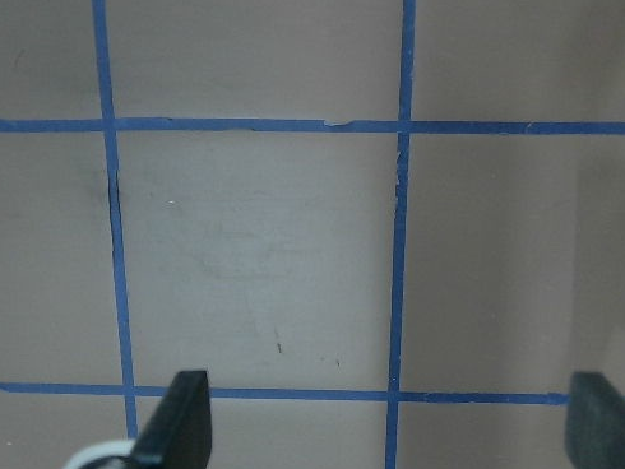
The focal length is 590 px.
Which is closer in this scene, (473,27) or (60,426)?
(473,27)

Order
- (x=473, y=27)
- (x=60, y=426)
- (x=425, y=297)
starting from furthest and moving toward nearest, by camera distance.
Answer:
(x=60, y=426) > (x=425, y=297) > (x=473, y=27)

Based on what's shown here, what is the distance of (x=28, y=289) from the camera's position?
1.685 ft

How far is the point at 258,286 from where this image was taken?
0.500 meters

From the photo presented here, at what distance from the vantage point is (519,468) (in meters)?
0.505

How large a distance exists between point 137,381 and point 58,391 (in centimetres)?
7.2

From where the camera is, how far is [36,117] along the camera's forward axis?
1.604ft

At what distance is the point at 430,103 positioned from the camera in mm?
467

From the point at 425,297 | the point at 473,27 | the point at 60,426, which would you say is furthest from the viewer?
the point at 60,426

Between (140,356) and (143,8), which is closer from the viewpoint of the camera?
(143,8)

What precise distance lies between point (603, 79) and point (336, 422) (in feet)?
1.180

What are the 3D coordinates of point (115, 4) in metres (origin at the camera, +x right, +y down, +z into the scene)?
(-0.152, -0.178, 0.469)

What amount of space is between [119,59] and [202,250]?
6.47 inches

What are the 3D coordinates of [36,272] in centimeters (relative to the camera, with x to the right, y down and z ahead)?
(-23.4, 3.2, 51.1)

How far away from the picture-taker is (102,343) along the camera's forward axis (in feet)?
1.694

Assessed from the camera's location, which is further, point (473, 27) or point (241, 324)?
point (241, 324)

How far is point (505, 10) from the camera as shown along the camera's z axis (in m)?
0.457

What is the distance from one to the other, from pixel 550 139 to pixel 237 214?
0.261 m

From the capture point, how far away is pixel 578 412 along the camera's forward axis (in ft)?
0.415

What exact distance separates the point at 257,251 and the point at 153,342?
0.397ft

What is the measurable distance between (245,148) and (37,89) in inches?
6.78

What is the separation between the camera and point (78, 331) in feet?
1.694

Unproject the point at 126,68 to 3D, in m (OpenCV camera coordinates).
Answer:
(-0.146, -0.131, 0.476)
